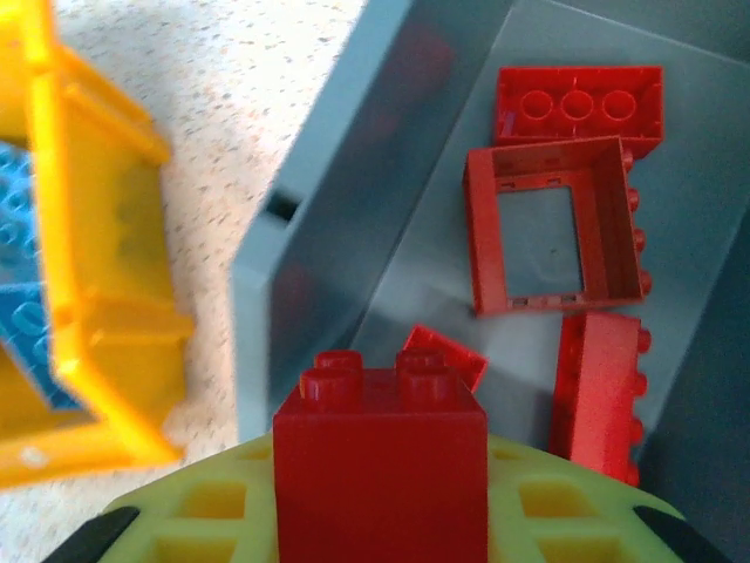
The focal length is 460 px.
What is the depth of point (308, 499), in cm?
6.0
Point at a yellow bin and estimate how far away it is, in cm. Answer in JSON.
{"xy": [121, 333], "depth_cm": 15.7}
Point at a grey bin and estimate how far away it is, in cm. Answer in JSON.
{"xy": [353, 255], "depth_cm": 14.8}
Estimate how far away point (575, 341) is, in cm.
17.1
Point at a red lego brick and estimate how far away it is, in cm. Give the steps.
Position in the image: (381, 448)
Edge pixels: (274, 456), (486, 456)
Apparent span = 486 - 274 = 212 px
Physical span: about 2.7 cm
Distance from the camera = focal length * physical span / apparent span = 460 * 2.7 / 212 = 5.9 cm
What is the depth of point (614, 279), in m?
0.182
